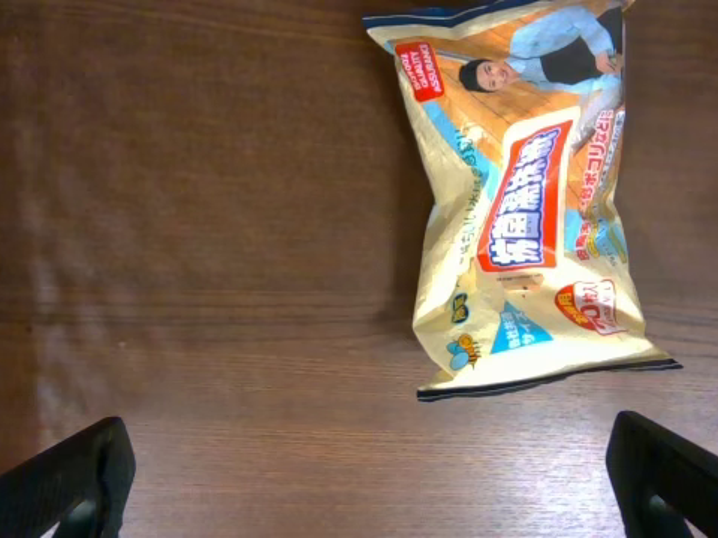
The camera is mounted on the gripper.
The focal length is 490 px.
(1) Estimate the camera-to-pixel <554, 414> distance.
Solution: About 306 mm.
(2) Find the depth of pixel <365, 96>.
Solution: Around 263 mm.
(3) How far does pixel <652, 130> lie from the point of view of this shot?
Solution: Depth: 270 mm.
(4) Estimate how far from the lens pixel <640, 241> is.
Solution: It's roughly 284 mm from the lens.
